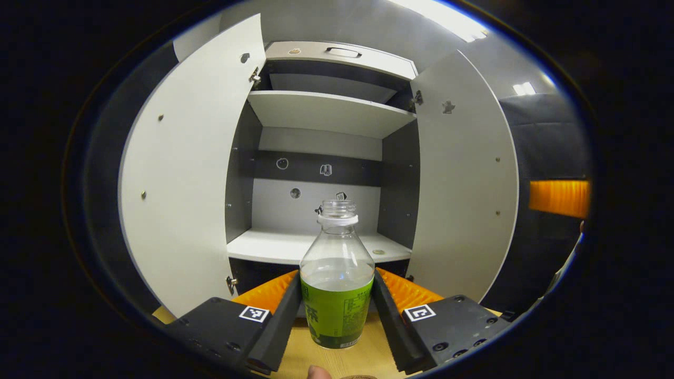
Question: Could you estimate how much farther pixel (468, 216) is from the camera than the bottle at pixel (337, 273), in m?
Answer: 0.126

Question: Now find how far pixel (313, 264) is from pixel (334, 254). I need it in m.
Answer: 0.019

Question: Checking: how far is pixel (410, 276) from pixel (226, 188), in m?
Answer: 0.526

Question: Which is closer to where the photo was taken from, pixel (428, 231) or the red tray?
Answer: Not in frame.

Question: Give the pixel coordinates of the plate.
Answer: Plate not found.

